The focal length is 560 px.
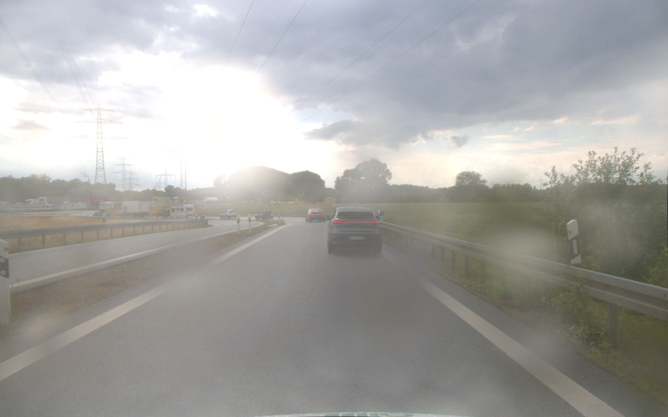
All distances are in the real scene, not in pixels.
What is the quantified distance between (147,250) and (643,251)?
585 inches

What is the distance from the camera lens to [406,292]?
1012cm

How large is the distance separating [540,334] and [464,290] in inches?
165

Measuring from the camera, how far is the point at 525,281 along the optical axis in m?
8.45

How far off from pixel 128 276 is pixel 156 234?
84.9ft

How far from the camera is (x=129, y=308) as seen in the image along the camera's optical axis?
325 inches

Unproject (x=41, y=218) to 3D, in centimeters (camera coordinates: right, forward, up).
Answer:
(-397, 751, -18)

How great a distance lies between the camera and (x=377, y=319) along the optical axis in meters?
7.70

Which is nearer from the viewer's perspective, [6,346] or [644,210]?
[6,346]

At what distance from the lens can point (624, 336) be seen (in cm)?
628

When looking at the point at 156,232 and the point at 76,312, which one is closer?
the point at 76,312

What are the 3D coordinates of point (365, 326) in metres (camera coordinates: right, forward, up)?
(0.33, 7.13, -1.48)

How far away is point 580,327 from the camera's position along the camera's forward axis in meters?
6.99

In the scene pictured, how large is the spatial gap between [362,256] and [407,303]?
332 inches

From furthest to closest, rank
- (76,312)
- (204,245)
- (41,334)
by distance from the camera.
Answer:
(204,245), (76,312), (41,334)

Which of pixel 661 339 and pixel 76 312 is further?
pixel 76 312

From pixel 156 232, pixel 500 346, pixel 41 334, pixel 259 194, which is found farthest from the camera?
pixel 156 232

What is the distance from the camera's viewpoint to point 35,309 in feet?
24.3

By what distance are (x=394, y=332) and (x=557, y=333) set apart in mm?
2038

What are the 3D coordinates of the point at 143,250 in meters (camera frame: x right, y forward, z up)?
(-6.65, 19.06, -1.47)

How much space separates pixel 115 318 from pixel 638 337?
6.70 meters

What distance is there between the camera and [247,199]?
32.4 metres

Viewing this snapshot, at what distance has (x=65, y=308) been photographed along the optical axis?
26.4 ft
